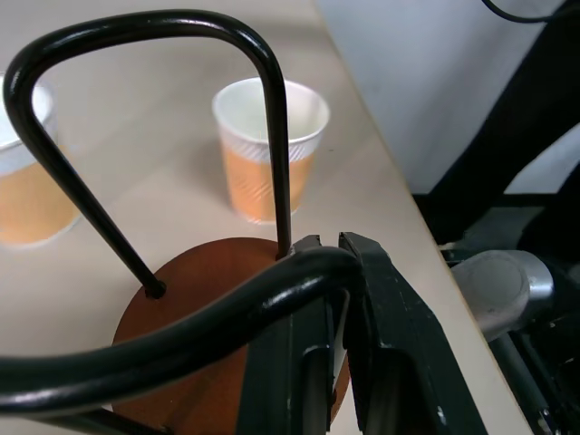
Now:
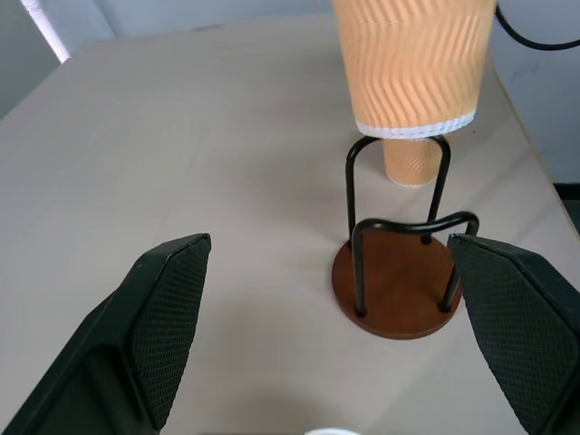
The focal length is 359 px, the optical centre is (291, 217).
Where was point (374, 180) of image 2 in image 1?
[213, 205]
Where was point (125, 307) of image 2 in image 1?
on the gripper
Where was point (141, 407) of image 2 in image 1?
on the gripper
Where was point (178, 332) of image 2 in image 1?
on the gripper
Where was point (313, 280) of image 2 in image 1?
hidden
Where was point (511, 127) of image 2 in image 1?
[370, 146]
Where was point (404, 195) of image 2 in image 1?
[252, 230]
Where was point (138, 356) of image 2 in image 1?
on the gripper
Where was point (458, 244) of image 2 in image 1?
on the gripper
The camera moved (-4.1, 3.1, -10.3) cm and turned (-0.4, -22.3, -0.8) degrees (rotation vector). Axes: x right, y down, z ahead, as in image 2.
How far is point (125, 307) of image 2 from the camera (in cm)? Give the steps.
In image 1: it moves with the camera, so can't triangulate
Depth ≈ 6.4 cm
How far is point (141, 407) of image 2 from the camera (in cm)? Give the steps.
In image 1: it moves with the camera, so can't triangulate
Depth ≈ 6.4 cm
